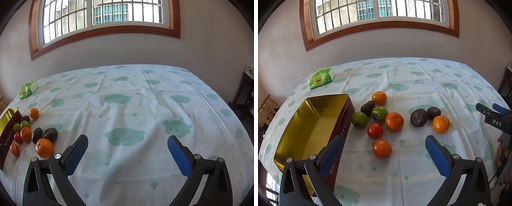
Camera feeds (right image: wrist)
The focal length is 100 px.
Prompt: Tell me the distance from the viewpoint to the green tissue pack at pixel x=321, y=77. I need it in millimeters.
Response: 380 mm.

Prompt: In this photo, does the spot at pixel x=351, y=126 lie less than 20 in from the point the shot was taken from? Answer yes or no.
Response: Yes.

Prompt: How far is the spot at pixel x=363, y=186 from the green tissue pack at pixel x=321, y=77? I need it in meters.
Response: 0.46 m.

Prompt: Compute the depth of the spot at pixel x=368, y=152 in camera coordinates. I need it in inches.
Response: 7 in.

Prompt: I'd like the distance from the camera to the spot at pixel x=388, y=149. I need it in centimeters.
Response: 15 cm.

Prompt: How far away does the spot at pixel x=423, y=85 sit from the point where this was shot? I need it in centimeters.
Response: 32 cm.

